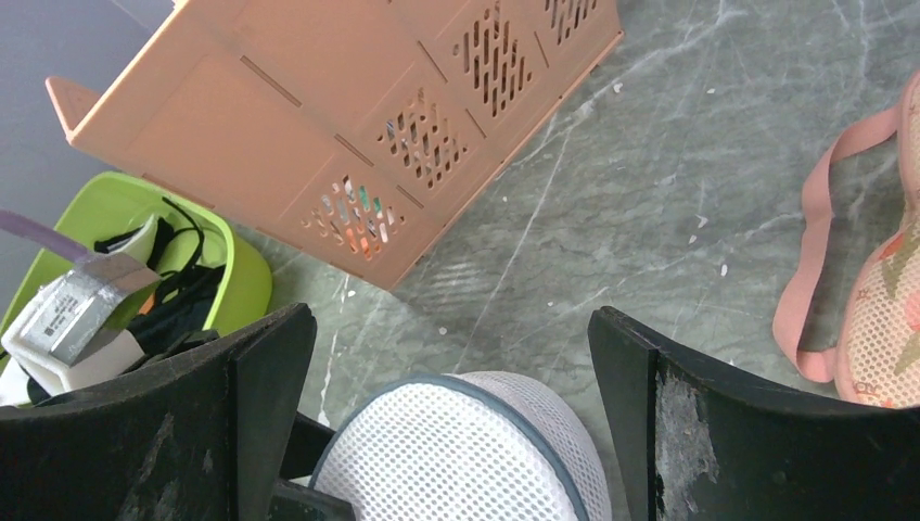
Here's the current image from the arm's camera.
The gap from the gripper tips to the bag at (870,364) is around 25.0 centimetres.
